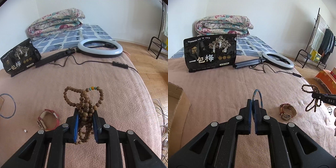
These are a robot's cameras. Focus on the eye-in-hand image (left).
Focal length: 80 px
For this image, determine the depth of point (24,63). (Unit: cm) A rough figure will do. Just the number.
33
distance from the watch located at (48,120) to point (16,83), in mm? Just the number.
290
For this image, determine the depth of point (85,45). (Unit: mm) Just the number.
441
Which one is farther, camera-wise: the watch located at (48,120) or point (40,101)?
point (40,101)
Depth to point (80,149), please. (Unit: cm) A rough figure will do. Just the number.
14
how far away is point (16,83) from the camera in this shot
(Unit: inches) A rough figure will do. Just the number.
12
